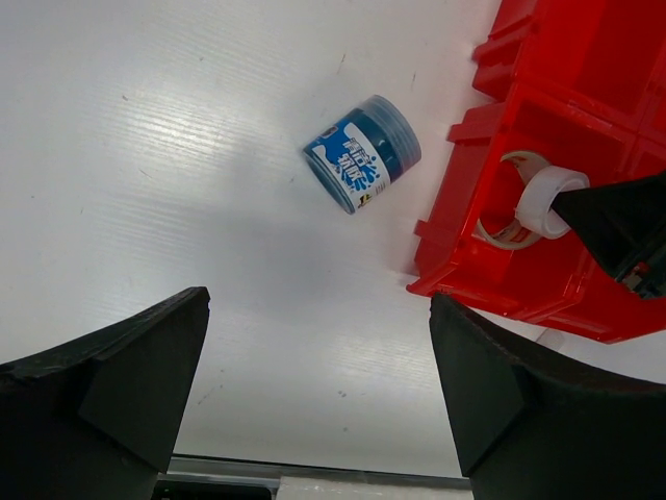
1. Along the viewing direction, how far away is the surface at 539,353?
approx. 88 millimeters
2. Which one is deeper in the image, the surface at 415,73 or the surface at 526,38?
the surface at 415,73
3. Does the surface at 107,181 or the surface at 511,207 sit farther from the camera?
the surface at 511,207
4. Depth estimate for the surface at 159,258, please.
approx. 337 millimeters
